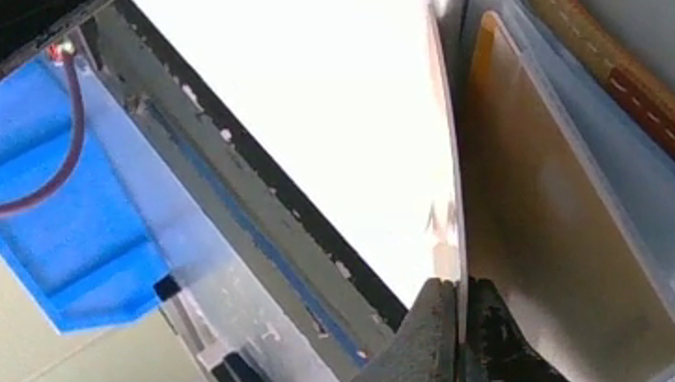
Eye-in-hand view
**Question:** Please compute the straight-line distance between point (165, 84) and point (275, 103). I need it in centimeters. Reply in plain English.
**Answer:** Going straight from point (165, 84) to point (275, 103) covers 12.7 centimeters.

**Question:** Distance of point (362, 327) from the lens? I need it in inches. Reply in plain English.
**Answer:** Seen from the camera, point (362, 327) lies at a depth of 12.0 inches.

